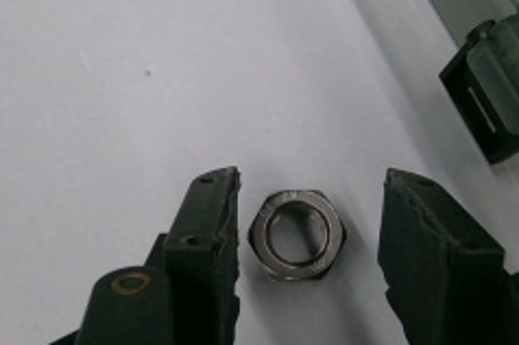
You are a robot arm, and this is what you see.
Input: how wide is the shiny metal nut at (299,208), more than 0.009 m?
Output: yep
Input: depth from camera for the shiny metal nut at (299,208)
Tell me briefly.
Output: From the viewpoint of this photo, the shiny metal nut at (299,208) is 12.0 cm away.
